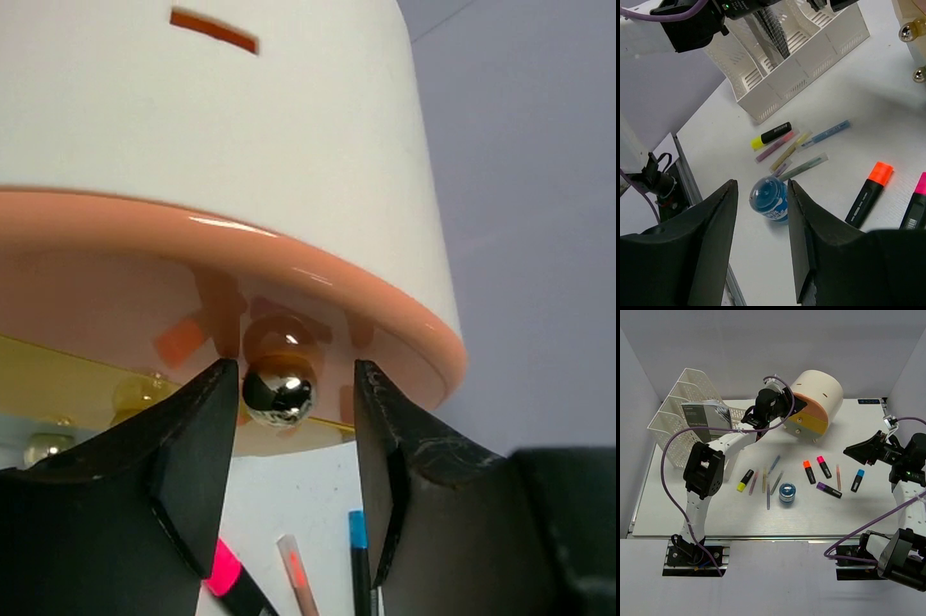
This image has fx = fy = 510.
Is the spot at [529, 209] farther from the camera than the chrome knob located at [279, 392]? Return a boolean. true
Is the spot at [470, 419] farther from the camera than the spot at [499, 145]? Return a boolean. true
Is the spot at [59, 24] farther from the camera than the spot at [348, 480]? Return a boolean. false
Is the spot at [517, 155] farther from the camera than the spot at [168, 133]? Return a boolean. true
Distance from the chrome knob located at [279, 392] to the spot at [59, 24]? 0.103 metres or so.
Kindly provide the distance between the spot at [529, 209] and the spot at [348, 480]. Approximately 0.346 metres.
